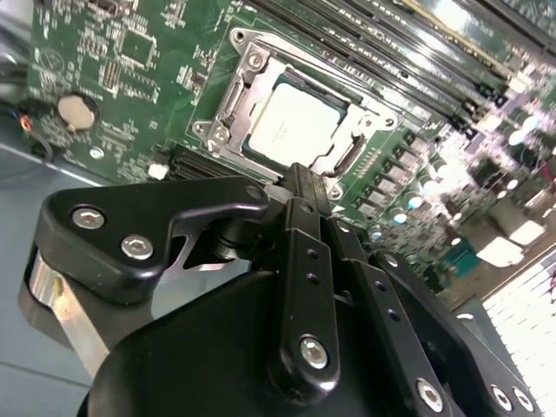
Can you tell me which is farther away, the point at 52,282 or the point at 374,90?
point at 374,90
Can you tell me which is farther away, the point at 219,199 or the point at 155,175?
point at 155,175
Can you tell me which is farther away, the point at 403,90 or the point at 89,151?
point at 89,151
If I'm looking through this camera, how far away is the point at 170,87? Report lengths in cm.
19.0
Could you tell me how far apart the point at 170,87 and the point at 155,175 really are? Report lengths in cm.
5.1
